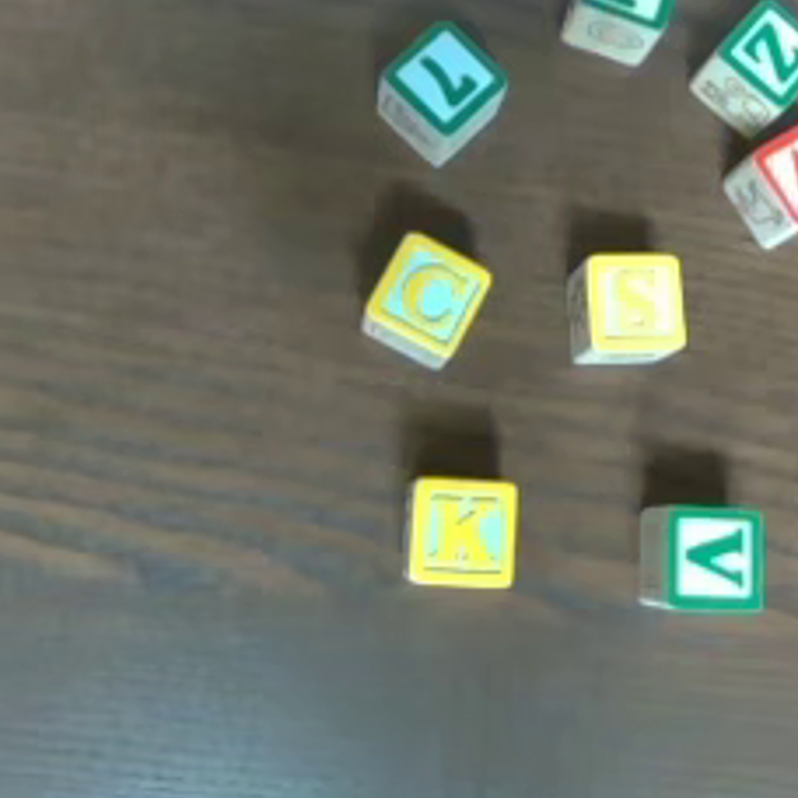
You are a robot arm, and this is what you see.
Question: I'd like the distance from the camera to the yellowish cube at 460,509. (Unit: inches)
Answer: 13.0 inches.

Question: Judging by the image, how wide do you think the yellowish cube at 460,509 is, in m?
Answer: 0.032 metres.

